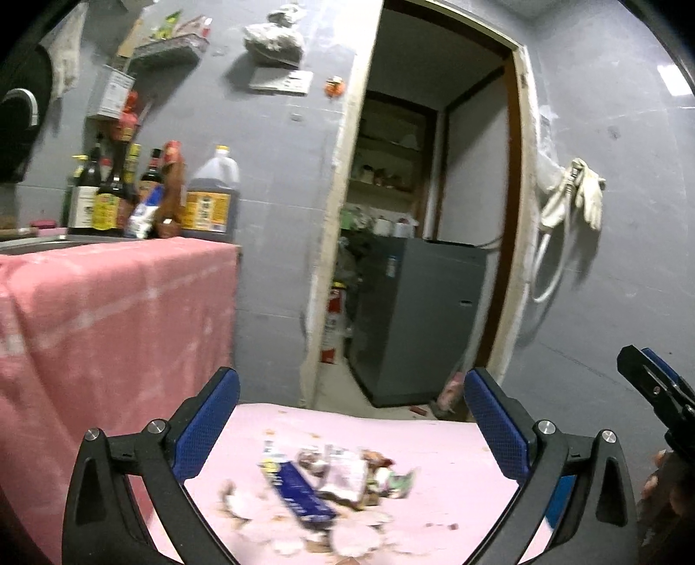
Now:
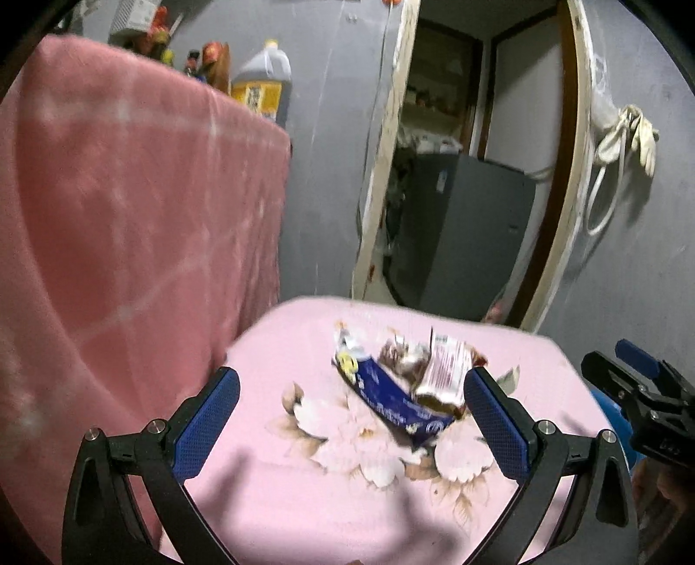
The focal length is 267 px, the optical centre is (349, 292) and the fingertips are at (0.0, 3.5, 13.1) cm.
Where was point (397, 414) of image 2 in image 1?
[302, 506]
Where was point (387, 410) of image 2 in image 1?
[295, 503]
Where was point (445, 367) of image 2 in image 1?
[342, 474]
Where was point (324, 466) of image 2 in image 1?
[247, 537]
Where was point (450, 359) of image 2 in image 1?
[347, 468]
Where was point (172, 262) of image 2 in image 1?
[134, 397]
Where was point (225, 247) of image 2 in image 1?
[174, 373]
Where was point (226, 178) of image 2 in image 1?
[169, 321]
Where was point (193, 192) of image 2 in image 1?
[143, 345]
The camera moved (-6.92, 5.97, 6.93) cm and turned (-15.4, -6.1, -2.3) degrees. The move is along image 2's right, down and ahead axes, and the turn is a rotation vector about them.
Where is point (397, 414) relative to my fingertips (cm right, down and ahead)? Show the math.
Same point in image 1: (302, 506)
Lens distortion: too large to triangulate
Depth: about 18.7 cm
Right of the camera: about 3.7 cm
Down from the camera: about 9.4 cm
Offset = (right, down, depth) - fingertips = (3.7, 9.4, 18.7) - (0.0, 3.5, 13.1) = (3.7, 5.9, 5.6) cm
Between the fingers? no
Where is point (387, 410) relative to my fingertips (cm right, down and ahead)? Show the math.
Same point in image 1: (295, 503)
Lens distortion: too large to triangulate
Depth: about 19.3 cm
Right of the camera: about 3.0 cm
Down from the camera: about 9.2 cm
Offset = (right, down, depth) - fingertips = (3.0, 9.2, 19.3) - (0.0, 3.5, 13.1) = (3.0, 5.7, 6.2) cm
Between the fingers? no
